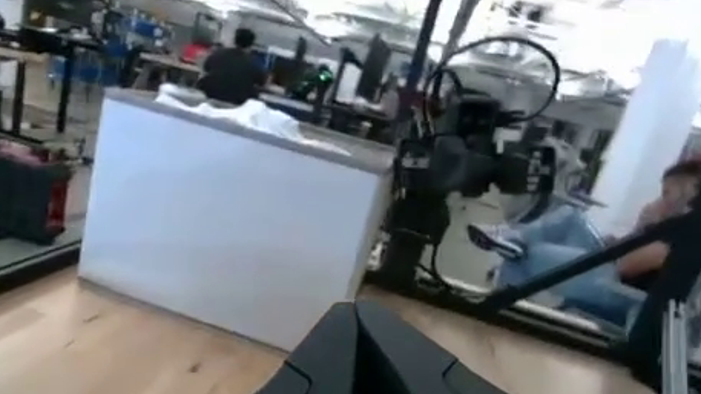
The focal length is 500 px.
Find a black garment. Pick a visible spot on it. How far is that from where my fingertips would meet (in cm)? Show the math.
Where the fingertips would meet: at (356, 322), depth ~ 11.0 cm
Black garment: at (233, 78), depth ~ 355.6 cm
Ahead = object depth - fingertip depth = 355.6 - 11.0 = 344.6 cm
Right of the fingertips ~ -55.7 cm
Down from the fingertips ~ -114.3 cm
Total distance = sqrt(ahead**2 + right**2 + down**2) = sqrt(344.6**2 + (-55.7)**2 + (-114.3)**2) = 367.3 cm
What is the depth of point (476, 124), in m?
0.578
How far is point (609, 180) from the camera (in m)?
3.981
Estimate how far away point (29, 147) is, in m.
3.057
